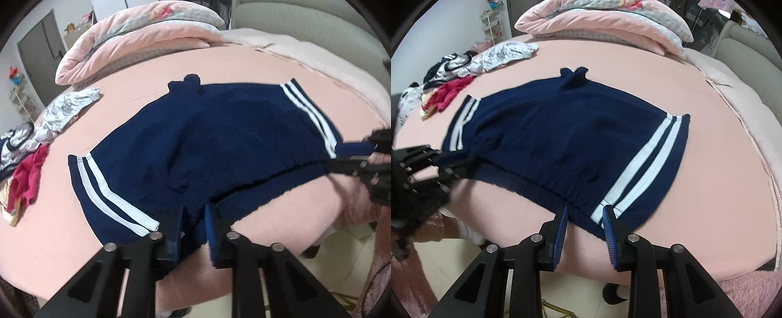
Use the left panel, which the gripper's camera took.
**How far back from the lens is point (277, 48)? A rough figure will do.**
19 in.

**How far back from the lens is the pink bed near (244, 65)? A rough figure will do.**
15 in.

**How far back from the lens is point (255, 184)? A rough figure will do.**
5 in.

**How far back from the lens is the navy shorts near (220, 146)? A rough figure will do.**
6 in.

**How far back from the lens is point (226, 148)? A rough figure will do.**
6 in.

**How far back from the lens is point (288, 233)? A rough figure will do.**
5 in.

